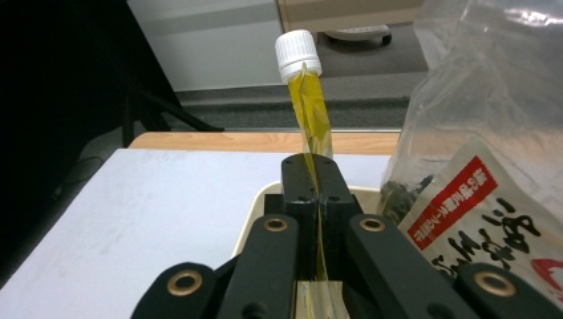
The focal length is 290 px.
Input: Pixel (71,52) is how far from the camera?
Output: Roughly 1.26 m.
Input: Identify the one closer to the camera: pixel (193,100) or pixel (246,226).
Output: It looks like pixel (246,226) is nearer.
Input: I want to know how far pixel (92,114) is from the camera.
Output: Roughly 1.44 m from the viewpoint.
